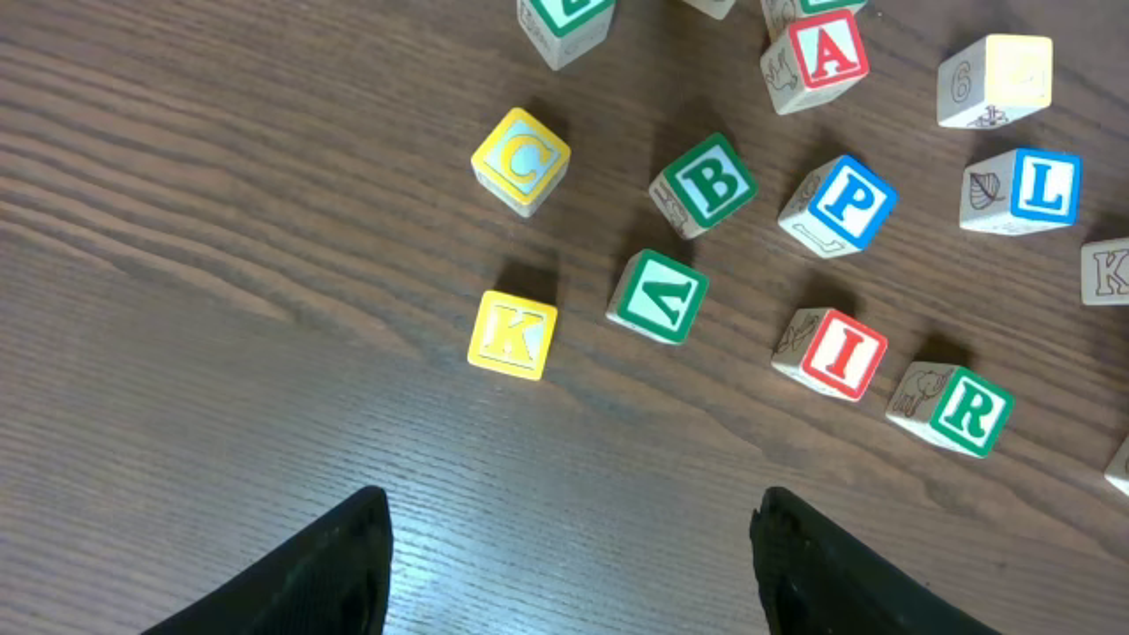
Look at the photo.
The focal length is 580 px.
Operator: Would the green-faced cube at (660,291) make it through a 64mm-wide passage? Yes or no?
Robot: yes
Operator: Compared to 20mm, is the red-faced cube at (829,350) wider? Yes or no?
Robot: yes
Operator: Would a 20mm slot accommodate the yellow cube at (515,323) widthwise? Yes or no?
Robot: no
